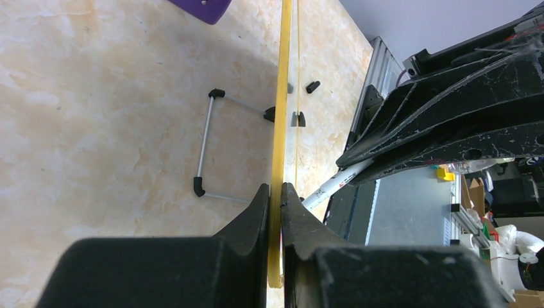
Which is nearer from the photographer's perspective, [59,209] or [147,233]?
[59,209]

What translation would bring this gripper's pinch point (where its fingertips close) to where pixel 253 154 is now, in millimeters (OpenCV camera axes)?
(-36, -18, 277)

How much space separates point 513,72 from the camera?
0.13 m

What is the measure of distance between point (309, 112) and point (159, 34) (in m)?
0.29

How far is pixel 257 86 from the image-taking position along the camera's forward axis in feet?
1.52

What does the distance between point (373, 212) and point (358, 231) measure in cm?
7.3

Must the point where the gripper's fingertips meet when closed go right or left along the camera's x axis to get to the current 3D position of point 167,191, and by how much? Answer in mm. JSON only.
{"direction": "left", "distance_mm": 130}

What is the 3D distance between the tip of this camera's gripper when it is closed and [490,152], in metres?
0.12

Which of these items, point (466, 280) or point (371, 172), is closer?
point (466, 280)

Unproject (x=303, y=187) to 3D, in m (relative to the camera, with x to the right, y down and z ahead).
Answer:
(0.046, 0.057, 0.481)

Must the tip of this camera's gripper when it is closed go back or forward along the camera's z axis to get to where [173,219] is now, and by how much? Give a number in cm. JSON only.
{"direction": "forward", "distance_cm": 17.9}

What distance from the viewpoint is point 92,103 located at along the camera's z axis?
0.30 meters

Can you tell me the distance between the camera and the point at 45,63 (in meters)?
0.28

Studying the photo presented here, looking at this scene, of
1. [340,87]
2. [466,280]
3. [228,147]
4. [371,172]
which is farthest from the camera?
[340,87]

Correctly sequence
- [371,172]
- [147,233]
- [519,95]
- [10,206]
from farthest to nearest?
[147,233]
[10,206]
[371,172]
[519,95]

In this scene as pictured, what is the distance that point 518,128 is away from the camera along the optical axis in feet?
0.46

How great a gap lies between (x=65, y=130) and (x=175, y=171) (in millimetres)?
119

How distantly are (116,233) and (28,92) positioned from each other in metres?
0.16

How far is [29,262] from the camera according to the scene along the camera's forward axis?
241 millimetres

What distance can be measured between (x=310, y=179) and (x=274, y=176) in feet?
1.18

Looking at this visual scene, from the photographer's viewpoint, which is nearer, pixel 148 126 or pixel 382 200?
pixel 148 126

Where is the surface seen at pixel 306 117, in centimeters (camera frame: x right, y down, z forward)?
(5.7, -7.0, 52.9)

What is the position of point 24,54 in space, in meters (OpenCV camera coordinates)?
(-0.248, -0.098, 0.271)

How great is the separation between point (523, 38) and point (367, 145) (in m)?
0.10

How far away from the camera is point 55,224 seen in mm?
257

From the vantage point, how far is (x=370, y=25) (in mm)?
813

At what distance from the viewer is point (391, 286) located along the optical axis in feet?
0.10
